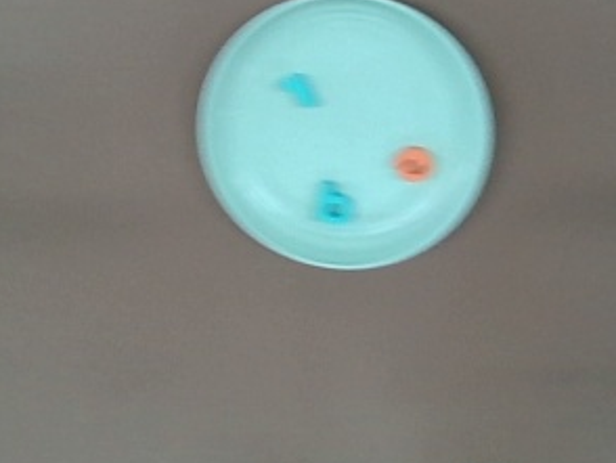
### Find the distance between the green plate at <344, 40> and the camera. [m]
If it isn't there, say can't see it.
0.549m

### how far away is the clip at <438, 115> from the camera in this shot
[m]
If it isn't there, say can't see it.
can't see it

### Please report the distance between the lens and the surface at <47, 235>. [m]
0.654m

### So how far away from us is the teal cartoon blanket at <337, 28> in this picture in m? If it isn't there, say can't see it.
can't see it

